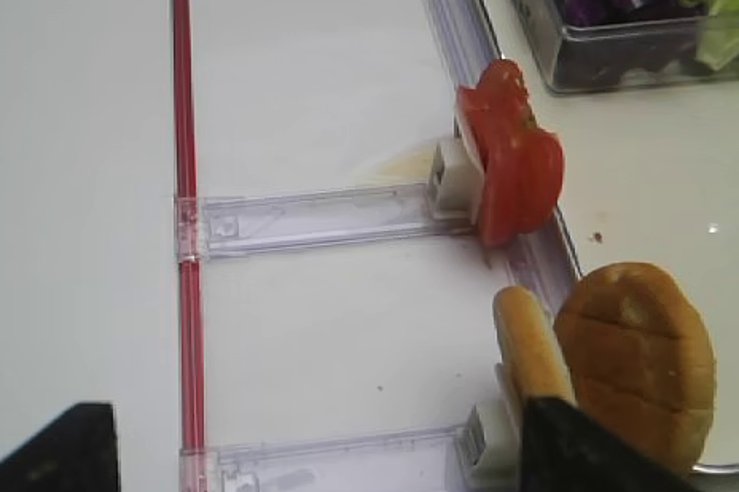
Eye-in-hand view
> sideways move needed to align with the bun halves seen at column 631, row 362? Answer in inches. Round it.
right by 5
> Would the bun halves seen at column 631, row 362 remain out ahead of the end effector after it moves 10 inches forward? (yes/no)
no
